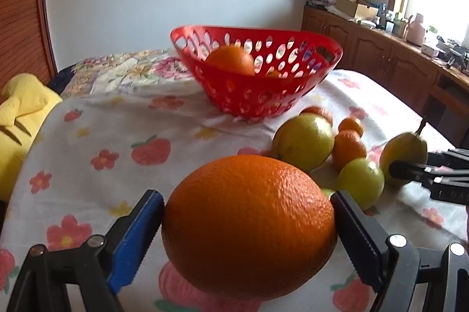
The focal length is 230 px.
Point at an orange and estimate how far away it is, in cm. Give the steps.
Location: (233, 59)
Endpoints: (210, 53), (254, 63)
Size in pixels = √((254 − 210)² + (63 − 53)²) = 45 px
Physical size ≈ 6.6 cm
Depth = focal length × physical size / size in pixels = 230 × 6.6 / 45 = 33.7 cm
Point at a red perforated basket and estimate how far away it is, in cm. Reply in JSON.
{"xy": [256, 90], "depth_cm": 25.7}
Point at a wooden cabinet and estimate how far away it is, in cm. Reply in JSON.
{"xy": [383, 52], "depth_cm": 133.7}
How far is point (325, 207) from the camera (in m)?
0.091
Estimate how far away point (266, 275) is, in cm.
7.4
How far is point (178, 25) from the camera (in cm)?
186.1
